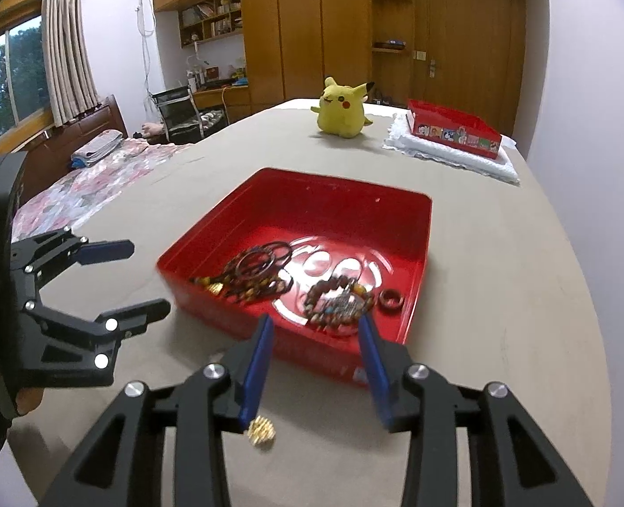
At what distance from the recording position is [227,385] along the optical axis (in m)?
0.070

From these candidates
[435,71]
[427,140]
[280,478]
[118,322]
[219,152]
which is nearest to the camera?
[118,322]

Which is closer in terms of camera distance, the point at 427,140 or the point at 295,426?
the point at 295,426

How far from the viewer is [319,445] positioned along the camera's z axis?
0.180 meters

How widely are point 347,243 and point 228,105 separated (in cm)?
258.2

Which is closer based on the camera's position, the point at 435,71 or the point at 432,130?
the point at 432,130

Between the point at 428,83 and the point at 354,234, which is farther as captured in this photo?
the point at 428,83

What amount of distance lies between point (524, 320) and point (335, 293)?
238 mm

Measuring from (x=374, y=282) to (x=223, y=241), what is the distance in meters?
0.200

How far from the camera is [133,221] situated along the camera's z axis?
436 millimetres

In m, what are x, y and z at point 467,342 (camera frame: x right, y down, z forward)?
(0.161, 0.092, 0.239)

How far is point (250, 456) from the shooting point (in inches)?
6.78

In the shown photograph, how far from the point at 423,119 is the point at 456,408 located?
26.54 inches

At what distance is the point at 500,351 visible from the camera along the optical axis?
225 millimetres

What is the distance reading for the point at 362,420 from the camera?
194 millimetres

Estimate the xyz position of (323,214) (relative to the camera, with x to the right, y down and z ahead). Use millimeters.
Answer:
(17, -56, 391)

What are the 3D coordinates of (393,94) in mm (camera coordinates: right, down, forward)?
(679, -1352, 1946)

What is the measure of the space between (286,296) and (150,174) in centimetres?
55.0

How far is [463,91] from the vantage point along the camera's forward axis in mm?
1892

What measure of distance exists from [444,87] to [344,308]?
2598 mm

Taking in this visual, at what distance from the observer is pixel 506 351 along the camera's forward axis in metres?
0.223

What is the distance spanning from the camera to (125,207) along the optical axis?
1.579 feet

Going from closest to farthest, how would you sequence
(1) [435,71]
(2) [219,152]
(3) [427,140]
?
1. (3) [427,140]
2. (2) [219,152]
3. (1) [435,71]
